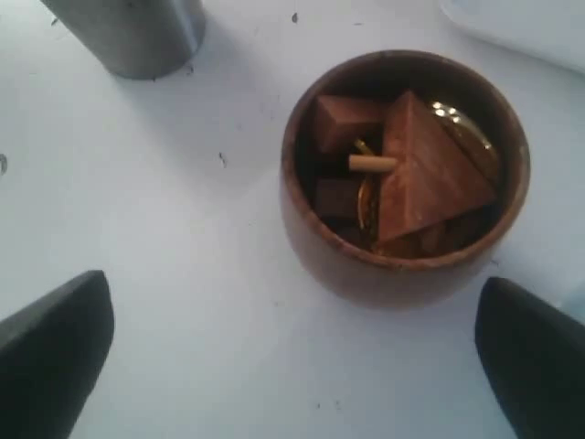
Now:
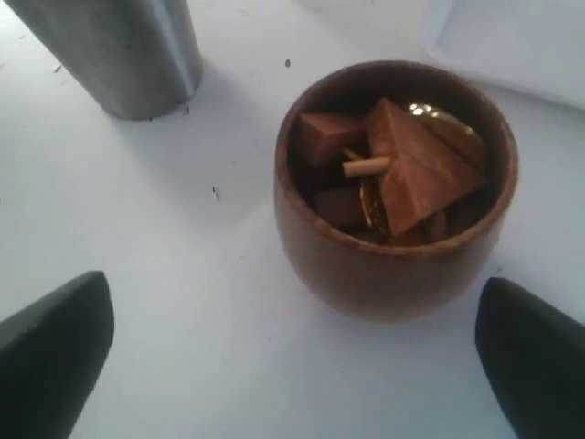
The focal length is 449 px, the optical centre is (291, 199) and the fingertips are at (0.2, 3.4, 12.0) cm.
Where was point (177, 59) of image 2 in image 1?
[180, 15]
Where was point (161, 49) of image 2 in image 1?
[163, 7]
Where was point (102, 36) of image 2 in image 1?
out of view
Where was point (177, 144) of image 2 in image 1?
[182, 106]
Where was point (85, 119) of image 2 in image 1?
[86, 76]
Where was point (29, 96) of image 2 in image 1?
[30, 49]
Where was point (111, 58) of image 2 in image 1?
[112, 16]
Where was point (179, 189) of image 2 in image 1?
[186, 154]
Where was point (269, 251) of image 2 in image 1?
[276, 222]
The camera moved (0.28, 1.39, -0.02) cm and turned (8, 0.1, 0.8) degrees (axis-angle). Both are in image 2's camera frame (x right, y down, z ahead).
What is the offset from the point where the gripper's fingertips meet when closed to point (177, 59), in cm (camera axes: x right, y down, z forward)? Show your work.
Match in image 1: (180, 15)
Lens distortion: small
Corrected for the turn = (180, 15) rotated by (-8, -0.1, -0.8) degrees = (182, 86)
Shift in y = 86 - 59 = 27 px
Pixels from centre = 86 - 199 = -113 px
Depth = (focal length · move down - pixels from centre · move ahead) / shift = (449 · 1.39 - (-113) · (-0.02)) / 27 = (624.11 - 2.26) / 27 = 621.85 / 27 = 23.0 cm
Right of the camera = (x - centre x) · depth / focal length = (177 - 291) · 23.0 / 449 = -5.8 cm
Down from the camera = (y - centre y) · depth / focal length = (59 - 199) · 23.0 / 449 = -7.2 cm
From the fingertips = (right, down, depth) - fingertips = (-5.8, -7.2, 23.0) - (0.2, 3.4, 12.0) = (-6.0, -10.6, 11.0) cm
Between the fingers? no
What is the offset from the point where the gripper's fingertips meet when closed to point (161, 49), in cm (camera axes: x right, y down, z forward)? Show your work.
Match in image 1: (163, 7)
Lens distortion: small
Corrected for the turn = (163, 7) rotated by (-8, -0.1, -0.8) degrees = (166, 79)
Shift in y = 79 - 49 = 30 px
Pixels from centre = 79 - 199 = -120 px
Depth = (focal length · move down - pixels from centre · move ahead) / shift = (449 · 1.39 - (-120) · (-0.02)) / 30 = (624.11 - 2.4) / 30 = 621.71 / 30 = 20.7 cm
Right of the camera = (x - centre x) · depth / focal length = (161 - 291) · 20.7 / 449 = -6.0 cm
Down from the camera = (y - centre y) · depth / focal length = (49 - 199) · 20.7 / 449 = -6.9 cm
From the fingertips = (right, down, depth) - fingertips = (-6.0, -6.9, 20.7) - (0.2, 3.4, 12.0) = (-6.2, -10.3, 8.7) cm
Between the fingers? no
